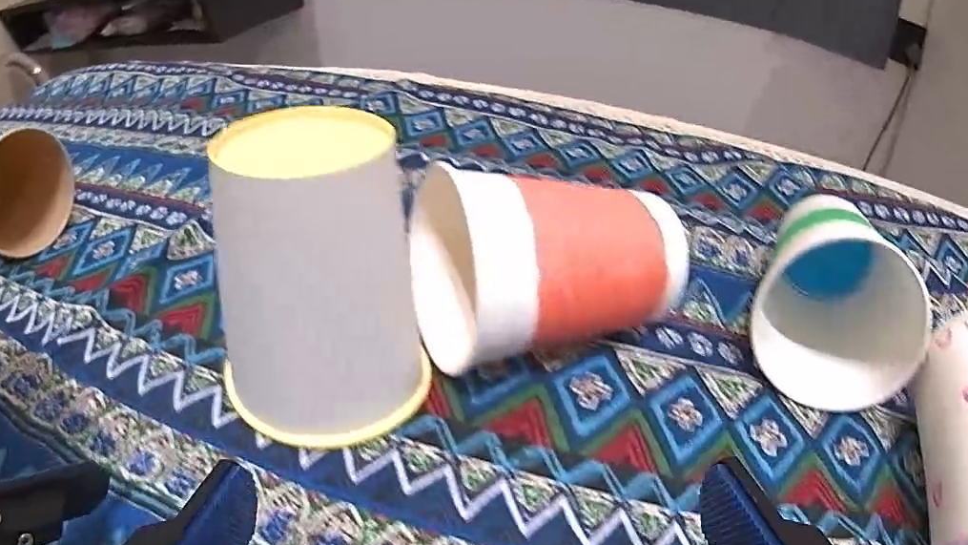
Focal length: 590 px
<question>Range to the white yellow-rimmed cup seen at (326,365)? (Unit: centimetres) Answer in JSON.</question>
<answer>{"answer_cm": 17.2}</answer>
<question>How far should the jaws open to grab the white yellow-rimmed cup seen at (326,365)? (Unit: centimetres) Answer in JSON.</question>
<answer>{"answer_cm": 5.9}</answer>
